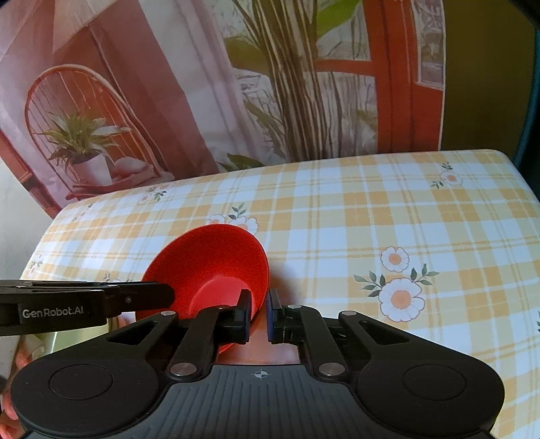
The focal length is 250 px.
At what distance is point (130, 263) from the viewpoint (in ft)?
0.987

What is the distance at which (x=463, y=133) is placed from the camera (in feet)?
0.893

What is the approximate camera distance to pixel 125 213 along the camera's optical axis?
1.255 feet

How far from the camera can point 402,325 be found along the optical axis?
166mm

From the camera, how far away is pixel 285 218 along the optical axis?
0.899ft

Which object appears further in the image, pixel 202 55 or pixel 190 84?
pixel 190 84

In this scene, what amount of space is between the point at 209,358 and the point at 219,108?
1.260 ft

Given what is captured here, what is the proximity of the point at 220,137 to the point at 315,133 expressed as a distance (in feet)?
0.527

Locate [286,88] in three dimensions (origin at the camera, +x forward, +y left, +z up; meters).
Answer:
(0.311, -0.038, 0.208)

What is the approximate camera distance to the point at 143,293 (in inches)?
6.35

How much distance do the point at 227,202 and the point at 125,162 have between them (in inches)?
13.17

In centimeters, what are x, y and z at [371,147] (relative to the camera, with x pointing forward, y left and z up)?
(34.0, -17.1, 13.5)

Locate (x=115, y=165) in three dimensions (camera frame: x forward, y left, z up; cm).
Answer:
(50.0, 33.3, 16.2)

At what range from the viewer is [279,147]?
405 millimetres

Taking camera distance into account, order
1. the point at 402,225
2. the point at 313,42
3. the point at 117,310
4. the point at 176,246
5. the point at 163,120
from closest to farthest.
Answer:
the point at 117,310 < the point at 176,246 < the point at 402,225 < the point at 313,42 < the point at 163,120

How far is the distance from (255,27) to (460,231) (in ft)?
1.115

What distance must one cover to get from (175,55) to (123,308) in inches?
13.78

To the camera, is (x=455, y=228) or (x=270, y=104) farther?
(x=270, y=104)

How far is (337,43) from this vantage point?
0.239 metres

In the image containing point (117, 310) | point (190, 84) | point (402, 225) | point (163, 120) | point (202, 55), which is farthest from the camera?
point (163, 120)

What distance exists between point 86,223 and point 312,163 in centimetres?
42.8

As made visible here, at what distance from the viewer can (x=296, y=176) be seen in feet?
1.041

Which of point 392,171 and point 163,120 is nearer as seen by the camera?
point 392,171
